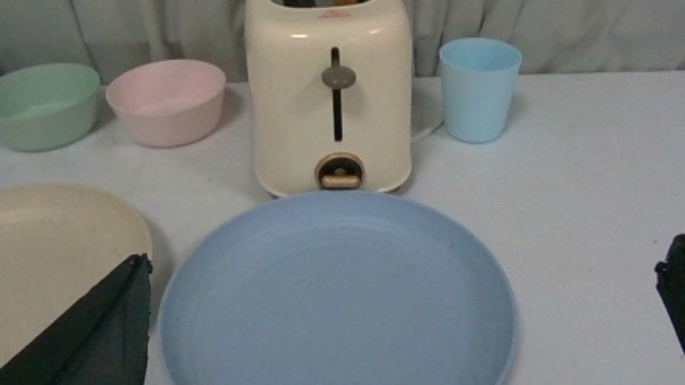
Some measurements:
Depth-wise, along the approach, the blue plate @ (338, 322) lies in front of the fingers by 0.213 m.
Centering the claw on the blue plate @ (338, 322) means moving it 0.003 m to the left and 0.254 m down.
